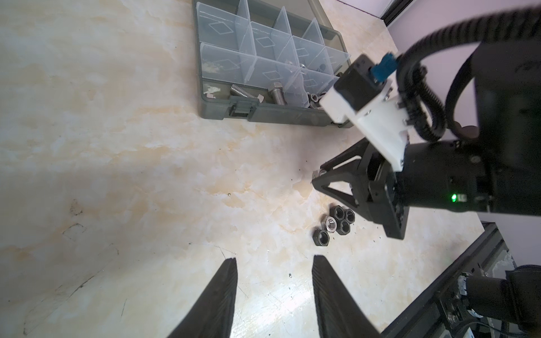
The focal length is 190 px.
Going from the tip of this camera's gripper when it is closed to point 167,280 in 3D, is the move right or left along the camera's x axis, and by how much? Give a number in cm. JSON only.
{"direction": "left", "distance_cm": 10.5}

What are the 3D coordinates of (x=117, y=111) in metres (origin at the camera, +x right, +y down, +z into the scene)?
(-0.177, -0.053, 0.215)

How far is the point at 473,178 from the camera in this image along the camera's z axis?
0.451 feet

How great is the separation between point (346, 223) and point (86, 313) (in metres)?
0.31

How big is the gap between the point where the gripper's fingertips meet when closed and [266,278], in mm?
158

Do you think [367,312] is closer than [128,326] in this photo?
No

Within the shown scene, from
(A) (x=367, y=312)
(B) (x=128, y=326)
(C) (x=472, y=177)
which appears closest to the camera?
(C) (x=472, y=177)

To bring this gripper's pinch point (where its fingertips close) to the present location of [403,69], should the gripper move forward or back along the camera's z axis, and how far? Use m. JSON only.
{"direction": "forward", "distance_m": 0.039}

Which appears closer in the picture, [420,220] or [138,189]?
[138,189]

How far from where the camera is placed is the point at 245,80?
291 mm

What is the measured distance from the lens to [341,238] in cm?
29.7

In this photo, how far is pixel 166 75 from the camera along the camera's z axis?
0.25m

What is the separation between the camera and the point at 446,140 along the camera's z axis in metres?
0.16

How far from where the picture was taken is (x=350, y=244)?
30.1 cm

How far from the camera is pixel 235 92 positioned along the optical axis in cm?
27.8

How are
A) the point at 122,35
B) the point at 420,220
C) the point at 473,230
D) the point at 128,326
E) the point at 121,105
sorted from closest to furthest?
the point at 128,326, the point at 121,105, the point at 122,35, the point at 420,220, the point at 473,230

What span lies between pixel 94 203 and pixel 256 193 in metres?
0.17

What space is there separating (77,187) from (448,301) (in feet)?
1.88

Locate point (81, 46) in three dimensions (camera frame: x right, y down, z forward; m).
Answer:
(-0.224, -0.125, 0.219)

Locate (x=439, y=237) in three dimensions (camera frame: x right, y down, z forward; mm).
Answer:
(365, 157, 413)

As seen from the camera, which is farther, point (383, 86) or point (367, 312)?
point (367, 312)

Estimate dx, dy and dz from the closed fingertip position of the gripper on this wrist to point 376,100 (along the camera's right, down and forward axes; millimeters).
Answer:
(84, -97, 60)

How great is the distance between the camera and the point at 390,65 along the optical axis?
0.14 metres

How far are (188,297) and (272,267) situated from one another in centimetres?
9.7

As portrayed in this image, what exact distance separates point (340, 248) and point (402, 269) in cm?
14.2

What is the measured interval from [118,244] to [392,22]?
3.230 feet

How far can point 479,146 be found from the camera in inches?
5.39
